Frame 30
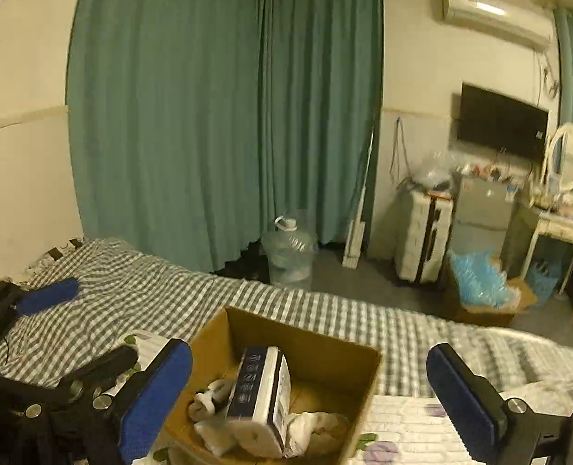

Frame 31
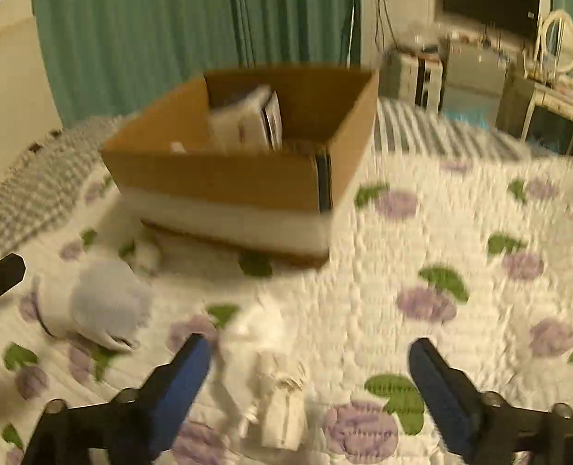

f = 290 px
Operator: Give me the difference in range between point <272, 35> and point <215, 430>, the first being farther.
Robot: 1.64 metres, approximately.
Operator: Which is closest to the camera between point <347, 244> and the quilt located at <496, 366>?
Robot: Closer: the quilt located at <496, 366>
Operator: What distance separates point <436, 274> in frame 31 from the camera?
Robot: It's 0.22 metres away.
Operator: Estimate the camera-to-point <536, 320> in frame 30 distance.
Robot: Roughly 1.27 metres.
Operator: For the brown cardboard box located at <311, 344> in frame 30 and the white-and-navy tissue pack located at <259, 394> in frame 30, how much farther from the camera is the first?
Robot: I'd say 0.07 metres.
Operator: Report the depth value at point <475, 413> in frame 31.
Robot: I'd say 0.05 metres.
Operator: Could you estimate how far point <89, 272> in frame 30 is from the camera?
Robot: Depth: 0.58 metres.
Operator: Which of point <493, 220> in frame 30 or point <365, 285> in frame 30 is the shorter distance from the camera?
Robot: Point <493, 220> in frame 30 is closer.
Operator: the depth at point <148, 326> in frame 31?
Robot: Point <148, 326> in frame 31 sits about 0.21 metres away.
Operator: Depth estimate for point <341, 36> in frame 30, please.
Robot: It's roughly 1.77 metres from the lens.
